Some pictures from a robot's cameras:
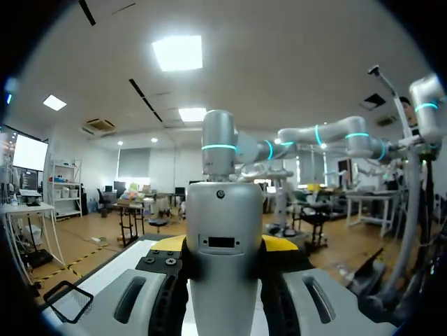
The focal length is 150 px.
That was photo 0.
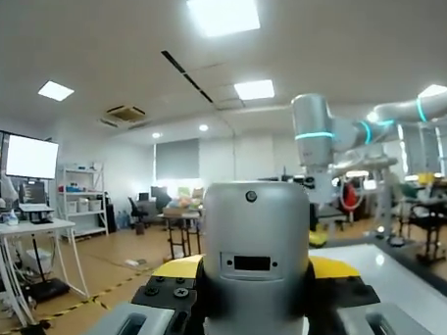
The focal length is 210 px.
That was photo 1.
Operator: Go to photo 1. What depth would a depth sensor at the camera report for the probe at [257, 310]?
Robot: The probe at [257, 310] has a depth from the camera of 0.07m.
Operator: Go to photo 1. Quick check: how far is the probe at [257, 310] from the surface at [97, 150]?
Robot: The real-world distance between the probe at [257, 310] and the surface at [97, 150] is approximately 5.49m.
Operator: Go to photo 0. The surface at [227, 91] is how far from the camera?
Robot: The surface at [227, 91] sits 2.37m from the camera.
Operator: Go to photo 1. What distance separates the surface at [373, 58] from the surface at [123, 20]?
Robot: The distance separating the surface at [373, 58] and the surface at [123, 20] is roughly 3.13m.
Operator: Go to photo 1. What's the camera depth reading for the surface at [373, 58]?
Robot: The camera depth at the surface at [373, 58] is 2.01m.
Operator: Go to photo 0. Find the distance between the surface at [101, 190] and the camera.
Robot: Looking through the camera, the surface at [101, 190] is about 3.81m away.
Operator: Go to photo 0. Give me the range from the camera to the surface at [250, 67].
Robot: The surface at [250, 67] has a depth from the camera of 1.74m.
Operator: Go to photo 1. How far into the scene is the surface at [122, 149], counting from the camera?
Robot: The camera's distance to the surface at [122, 149] comes out to 5.22m.
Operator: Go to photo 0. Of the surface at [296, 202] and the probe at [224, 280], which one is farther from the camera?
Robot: Between the probe at [224, 280] and the surface at [296, 202], the object deeper in the scene is the surface at [296, 202].
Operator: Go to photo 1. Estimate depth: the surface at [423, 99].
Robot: The camera's distance to the surface at [423, 99] comes out to 0.47m.
